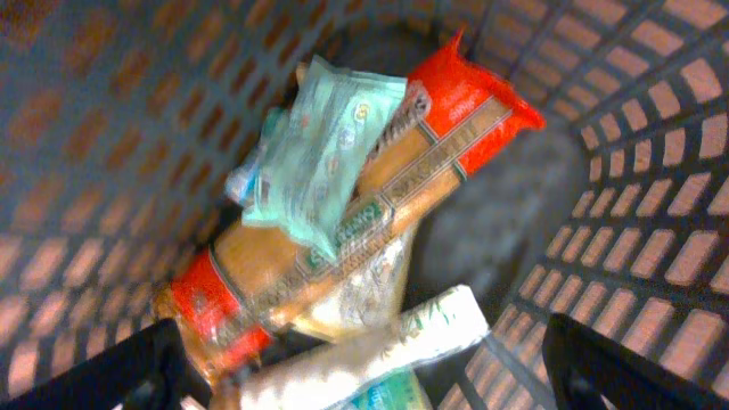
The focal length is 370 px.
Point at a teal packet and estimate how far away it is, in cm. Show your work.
Pixel: (347, 101)
Endpoints: (289, 234), (356, 72)
Apparent size = sqrt((356 - 289)**2 + (234 - 72)**2) = 175 px
Actual size ~ 11.5 cm
Depth = focal length * actual size / apparent size = 370 * 11.5 / 175 = 24.3 cm
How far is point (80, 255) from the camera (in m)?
0.205
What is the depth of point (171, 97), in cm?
19.9
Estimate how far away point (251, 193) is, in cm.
27.1
